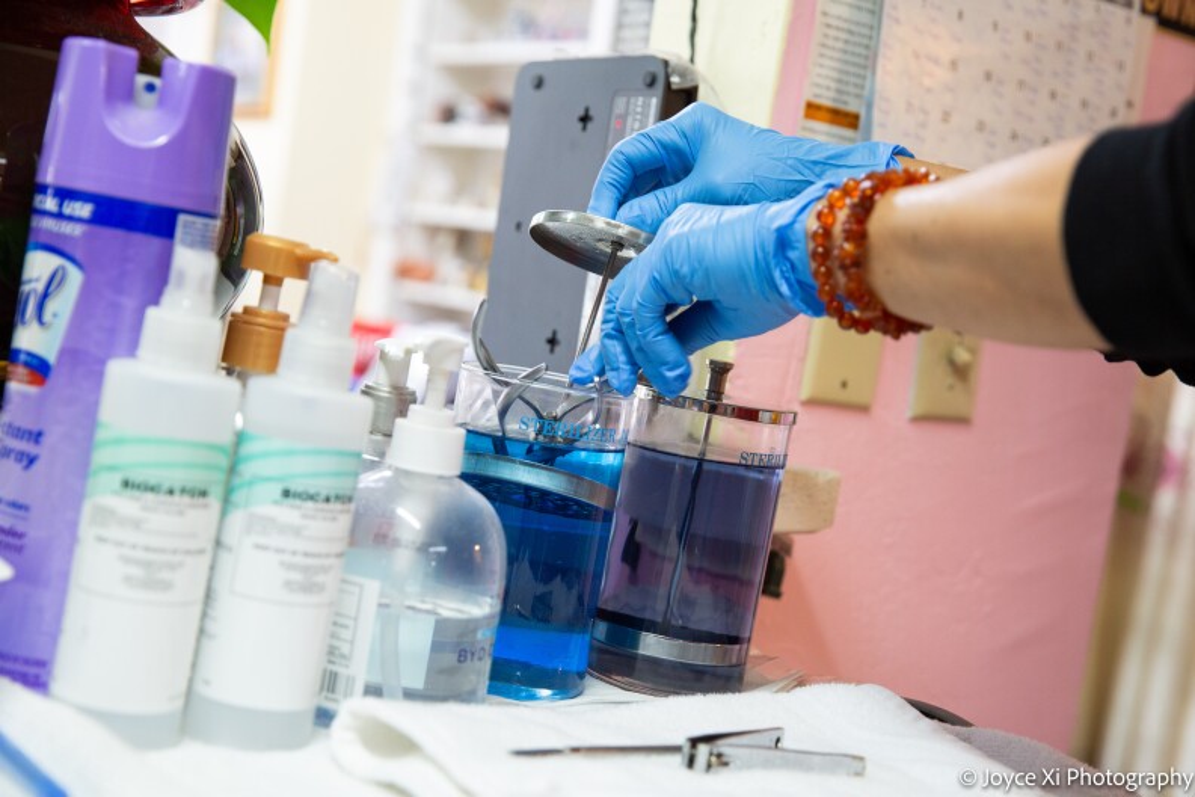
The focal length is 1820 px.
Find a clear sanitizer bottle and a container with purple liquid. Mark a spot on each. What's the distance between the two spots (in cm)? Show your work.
Clear sanitizer bottle: pixel (420, 566), depth ≈ 82.7 cm
Container with purple liquid: pixel (690, 542), depth ≈ 100.3 cm
Gap across the image ≈ 13.2 cm
Depth gap = 100.3 - 82.7 = 17.6 cm
Total distance = √(gap across the image² + depth gap²) = √(13.2² + 17.6²) = 22.0 cm
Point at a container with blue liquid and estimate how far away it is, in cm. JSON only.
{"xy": [543, 516], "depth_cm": 92.0}
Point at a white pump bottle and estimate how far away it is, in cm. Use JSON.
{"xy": [150, 516], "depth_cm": 74.3}
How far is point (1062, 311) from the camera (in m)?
0.781
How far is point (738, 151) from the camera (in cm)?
112.3
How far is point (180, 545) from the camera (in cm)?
74.8
